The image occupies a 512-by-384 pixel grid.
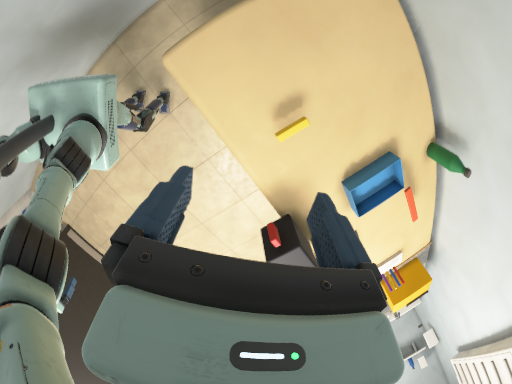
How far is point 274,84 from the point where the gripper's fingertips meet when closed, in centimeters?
42.2

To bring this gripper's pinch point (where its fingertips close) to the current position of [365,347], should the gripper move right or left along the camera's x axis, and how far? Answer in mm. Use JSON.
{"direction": "right", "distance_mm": 34}

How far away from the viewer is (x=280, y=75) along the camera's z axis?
45.5 cm

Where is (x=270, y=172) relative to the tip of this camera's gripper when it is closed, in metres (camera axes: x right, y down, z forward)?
(0.045, -0.061, 0.449)

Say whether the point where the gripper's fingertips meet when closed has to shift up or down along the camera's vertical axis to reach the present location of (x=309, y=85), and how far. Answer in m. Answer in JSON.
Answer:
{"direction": "up", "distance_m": 0.285}

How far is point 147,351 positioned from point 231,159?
59.32 inches

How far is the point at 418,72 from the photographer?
0.444 m

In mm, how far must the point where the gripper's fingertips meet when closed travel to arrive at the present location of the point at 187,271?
102

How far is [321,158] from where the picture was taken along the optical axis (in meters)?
0.593

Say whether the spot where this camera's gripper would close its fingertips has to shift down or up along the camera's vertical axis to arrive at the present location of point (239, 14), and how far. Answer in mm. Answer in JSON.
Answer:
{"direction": "up", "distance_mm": 435}

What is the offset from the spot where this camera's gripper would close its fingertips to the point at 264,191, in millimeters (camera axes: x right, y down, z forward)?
(29, -4, 488)

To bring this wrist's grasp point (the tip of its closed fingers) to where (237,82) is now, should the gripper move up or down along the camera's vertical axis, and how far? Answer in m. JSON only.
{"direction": "up", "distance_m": 0.278}

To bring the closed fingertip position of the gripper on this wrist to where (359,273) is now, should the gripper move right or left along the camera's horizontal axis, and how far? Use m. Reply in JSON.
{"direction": "right", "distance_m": 0.043}

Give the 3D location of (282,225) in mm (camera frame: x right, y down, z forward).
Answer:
(88, 111, 660)

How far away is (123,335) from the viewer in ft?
0.105

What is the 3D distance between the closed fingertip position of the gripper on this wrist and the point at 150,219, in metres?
0.084

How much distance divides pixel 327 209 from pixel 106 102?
0.613 meters

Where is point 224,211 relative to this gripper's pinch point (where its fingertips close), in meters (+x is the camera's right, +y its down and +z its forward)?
(-0.274, 0.169, 1.599)

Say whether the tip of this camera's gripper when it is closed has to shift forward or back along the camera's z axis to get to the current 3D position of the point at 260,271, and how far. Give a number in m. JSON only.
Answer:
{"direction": "back", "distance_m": 0.091}

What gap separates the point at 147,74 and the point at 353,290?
5.040 ft
